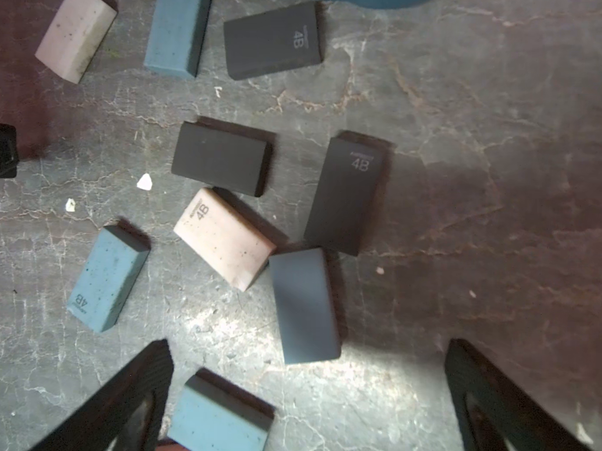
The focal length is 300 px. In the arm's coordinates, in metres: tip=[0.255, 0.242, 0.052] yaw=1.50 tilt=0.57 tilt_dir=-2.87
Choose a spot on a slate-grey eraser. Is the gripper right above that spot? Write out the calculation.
Slate-grey eraser: at (305, 305)
Going straight down, the gripper lands at: (326, 323)
Gap right in the picture ≈ -0.009 m
Gap up in the picture ≈ 0.007 m
Picture right, in the arm's axes = (cos(yaw), sin(yaw)) = (cos(1.50), sin(1.50)) = (0.071, 0.997)
Picture up, in the arm's axes = (-sin(yaw), cos(yaw)) = (-0.997, 0.071)
Move = gap right × picture right + gap up × picture up = -0.009 × (0.071, 0.997) + 0.007 × (-0.997, 0.071) = (-0.008, -0.008) m
Goal = tip + move = (0.255, 0.242) + (-0.008, -0.008) = (0.247, 0.234) m
Length of the move = √((-0.008)² + (-0.008)²) = 0.011 m
Lined up (within 0.02 m)? 0.011 < 0.02, so yes
